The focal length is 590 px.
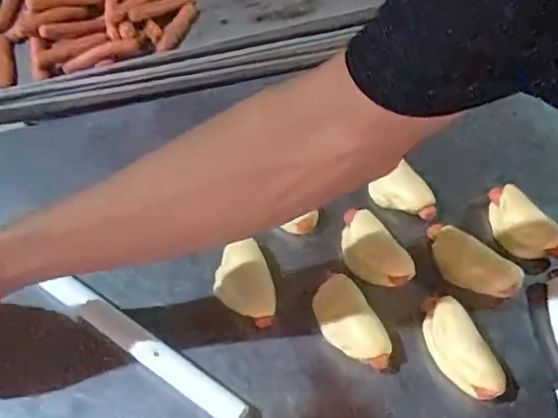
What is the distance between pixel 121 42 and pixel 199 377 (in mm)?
407

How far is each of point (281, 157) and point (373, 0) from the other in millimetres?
472

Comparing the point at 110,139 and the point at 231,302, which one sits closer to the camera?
the point at 231,302

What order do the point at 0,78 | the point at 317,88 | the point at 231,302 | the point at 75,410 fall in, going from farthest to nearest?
the point at 0,78 → the point at 231,302 → the point at 75,410 → the point at 317,88

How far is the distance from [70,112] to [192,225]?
0.35 m

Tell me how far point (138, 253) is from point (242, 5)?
46.4 centimetres

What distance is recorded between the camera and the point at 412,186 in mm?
563

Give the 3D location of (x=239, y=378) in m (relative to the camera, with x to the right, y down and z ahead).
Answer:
(-0.031, 0.135, 0.472)

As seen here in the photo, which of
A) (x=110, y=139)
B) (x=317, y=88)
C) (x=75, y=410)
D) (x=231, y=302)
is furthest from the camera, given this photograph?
(x=110, y=139)

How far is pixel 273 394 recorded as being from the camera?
46.7 cm

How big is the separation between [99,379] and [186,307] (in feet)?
0.29

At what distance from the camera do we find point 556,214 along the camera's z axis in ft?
1.95

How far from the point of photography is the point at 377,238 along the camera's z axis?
52.7cm

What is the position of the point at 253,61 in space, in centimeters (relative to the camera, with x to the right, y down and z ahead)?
(-3.0, -17.5, 70.1)

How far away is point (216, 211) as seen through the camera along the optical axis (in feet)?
1.25

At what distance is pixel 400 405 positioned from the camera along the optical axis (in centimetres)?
46.6

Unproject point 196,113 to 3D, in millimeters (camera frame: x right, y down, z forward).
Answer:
(-97, -112, 697)

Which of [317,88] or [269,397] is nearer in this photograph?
[317,88]

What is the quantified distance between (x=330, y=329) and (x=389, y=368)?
0.190ft

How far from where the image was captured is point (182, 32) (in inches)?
29.02

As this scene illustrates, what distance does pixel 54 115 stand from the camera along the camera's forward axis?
0.66m

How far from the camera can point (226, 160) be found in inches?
14.68

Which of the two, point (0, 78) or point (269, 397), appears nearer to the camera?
point (269, 397)
